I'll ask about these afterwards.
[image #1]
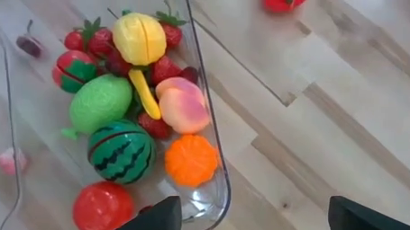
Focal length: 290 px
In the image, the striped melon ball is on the left.
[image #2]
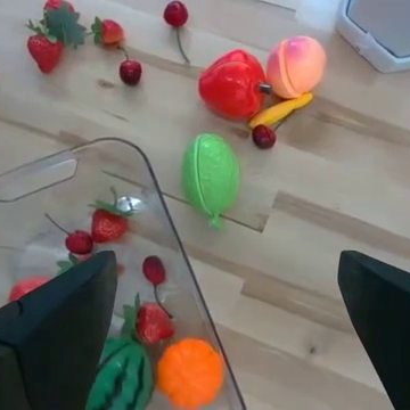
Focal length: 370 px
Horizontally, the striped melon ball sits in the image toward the left.
